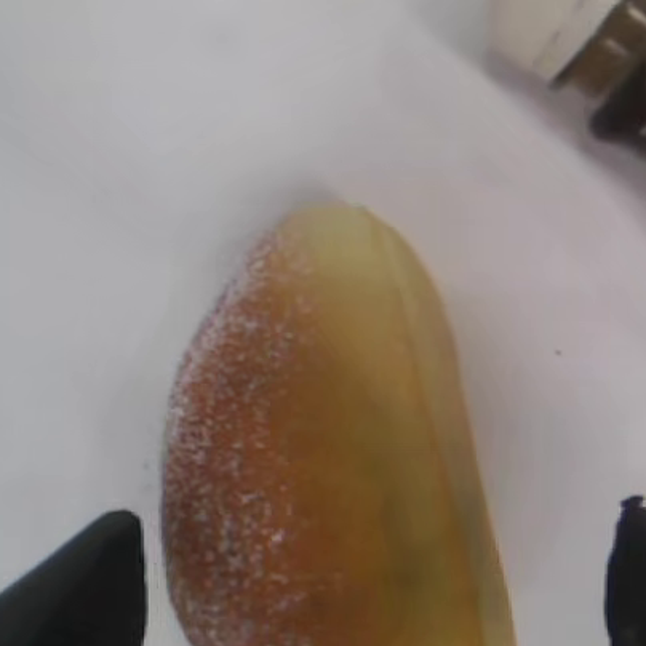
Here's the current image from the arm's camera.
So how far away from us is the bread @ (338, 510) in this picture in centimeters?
About 12.7 cm from the camera.
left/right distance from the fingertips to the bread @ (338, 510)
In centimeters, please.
For the bread @ (338, 510): 0.6 cm left.
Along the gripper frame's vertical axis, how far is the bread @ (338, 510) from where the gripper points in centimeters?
Around 0.4 cm up, I think.
